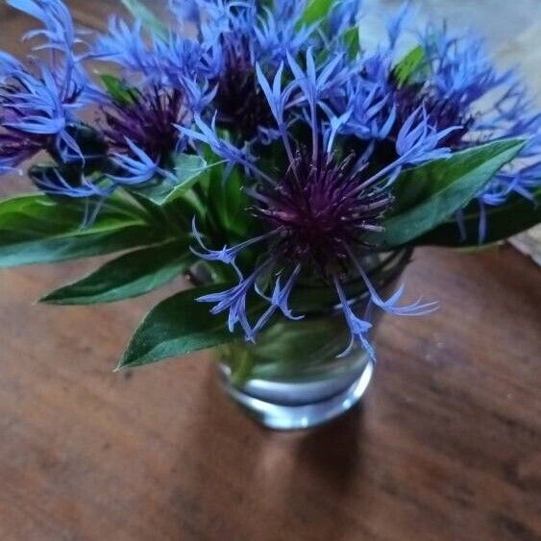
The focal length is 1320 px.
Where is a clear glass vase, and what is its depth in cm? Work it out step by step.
Pixel: (307, 361)
Edge pixels: (247, 411), (408, 259)
Size in the image = √((408 − 247)² + (411 − 259)²) = 221 px
Actual size ≈ 6.9 cm
Distance = focal length × actual size ÷ size in the image = 1320 × 6.9 ÷ 221 = 41.2 cm
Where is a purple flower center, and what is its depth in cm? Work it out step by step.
Pixel: (321, 212)
Edge pixels: (257, 213), (388, 207)
Size in the image = √((388 − 257)² + (213 − 207)²) = 131 px
Actual size ≈ 3.1 cm
Distance = focal length × actual size ÷ size in the image = 1320 × 3.1 ÷ 131 = 31.2 cm
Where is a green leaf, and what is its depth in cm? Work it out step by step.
Pixel: (442, 189)
Edge pixels: (369, 239), (521, 139)
Size in the image = √((521 − 369)² + (239 − 139)²) = 182 px
Actual size ≈ 4.6 cm
Distance = focal length × actual size ÷ size in the image = 1320 × 4.6 ÷ 182 = 33.4 cm
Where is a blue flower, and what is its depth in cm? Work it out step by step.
Pixel: (312, 200)
Edge pixels: (292, 318), (338, 56)
Size in the image = √((338 − 292)² + (318 − 56)²) = 266 px
Actual size ≈ 6.4 cm
Distance = focal length × actual size ÷ size in the image = 1320 × 6.4 ÷ 266 = 31.8 cm
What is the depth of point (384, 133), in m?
0.329
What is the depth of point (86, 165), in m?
0.331
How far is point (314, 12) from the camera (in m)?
0.359
